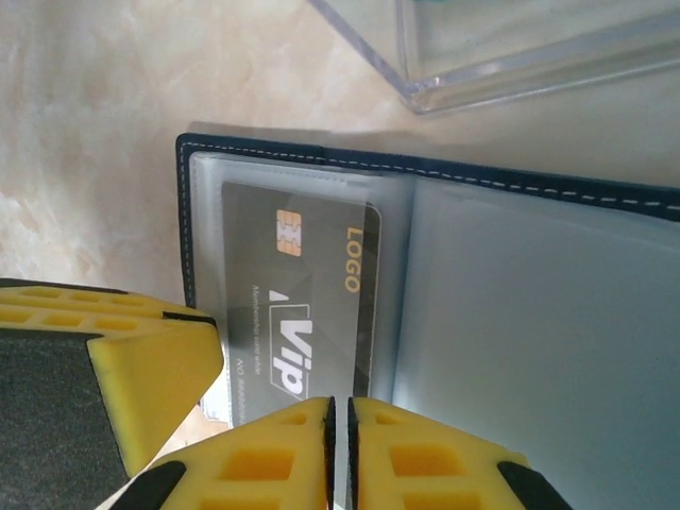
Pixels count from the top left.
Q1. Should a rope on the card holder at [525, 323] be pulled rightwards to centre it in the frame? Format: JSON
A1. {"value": "no"}

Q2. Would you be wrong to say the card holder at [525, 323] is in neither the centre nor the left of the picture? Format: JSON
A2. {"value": "no"}

